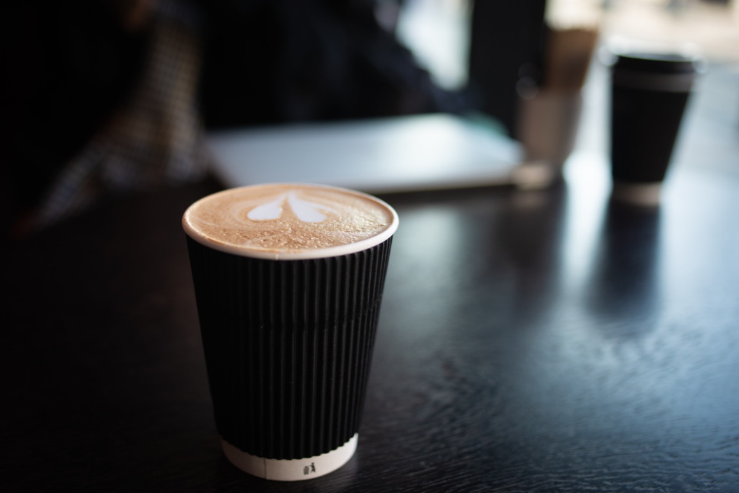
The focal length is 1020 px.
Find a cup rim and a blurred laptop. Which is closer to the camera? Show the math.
Cup rim: pixel (301, 252), depth: about 39.8 cm
Blurred laptop: pixel (370, 153), depth: about 95.9 cm
Comparison: 39.8 < 95.9
Closer to the camera: cup rim
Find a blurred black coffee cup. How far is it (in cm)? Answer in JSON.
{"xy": [647, 118], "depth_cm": 85.5}
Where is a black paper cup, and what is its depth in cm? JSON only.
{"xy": [289, 323], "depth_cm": 41.5}
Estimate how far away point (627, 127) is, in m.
0.874
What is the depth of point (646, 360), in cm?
56.7
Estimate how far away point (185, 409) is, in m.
0.496
